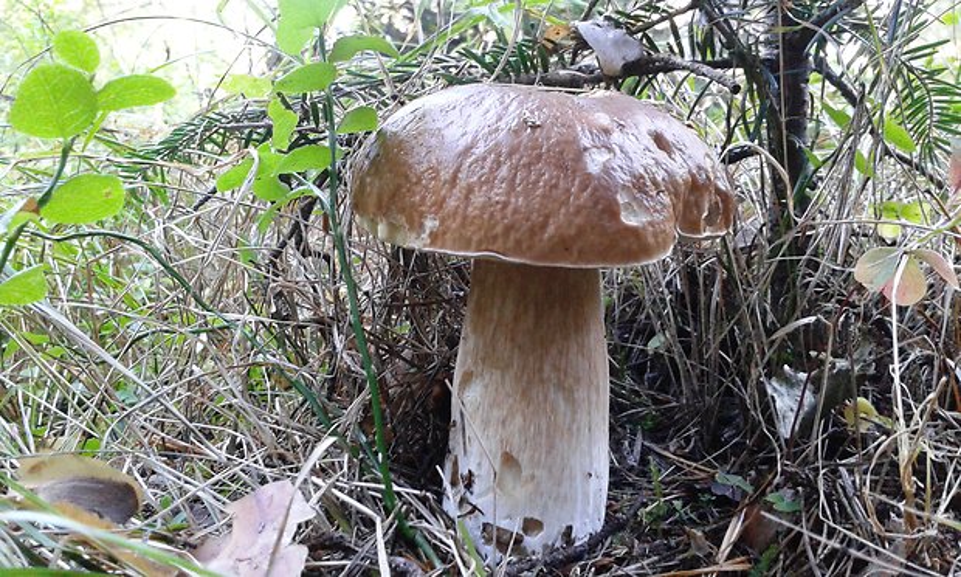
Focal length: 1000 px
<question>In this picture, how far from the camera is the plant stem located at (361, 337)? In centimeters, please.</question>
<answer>Close to 33.2 cm.</answer>
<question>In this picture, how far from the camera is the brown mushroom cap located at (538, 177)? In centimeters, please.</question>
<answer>Close to 31.4 cm.</answer>
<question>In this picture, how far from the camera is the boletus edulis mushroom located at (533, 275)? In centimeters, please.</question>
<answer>Close to 36.0 cm.</answer>
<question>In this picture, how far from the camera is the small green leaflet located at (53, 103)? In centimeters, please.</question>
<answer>Close to 27.3 cm.</answer>
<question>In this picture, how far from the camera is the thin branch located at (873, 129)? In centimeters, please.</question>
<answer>Close to 39.3 cm.</answer>
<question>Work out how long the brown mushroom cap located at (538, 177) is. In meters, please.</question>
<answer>It comes to about 0.121 m.</answer>
